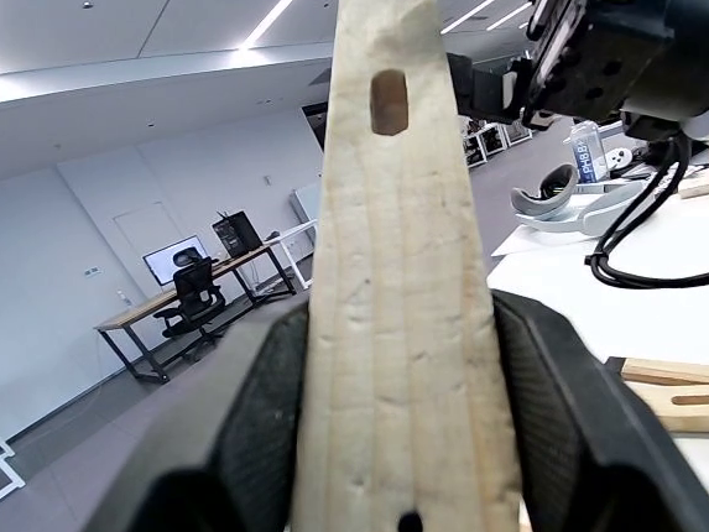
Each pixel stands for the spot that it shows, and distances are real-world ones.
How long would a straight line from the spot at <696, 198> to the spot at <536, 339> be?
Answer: Roughly 34.2 inches.
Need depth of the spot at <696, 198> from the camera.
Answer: 26.2 inches or so.
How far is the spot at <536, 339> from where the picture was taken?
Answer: 2.4 inches.
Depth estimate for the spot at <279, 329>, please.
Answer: I'd estimate 2.7 inches.
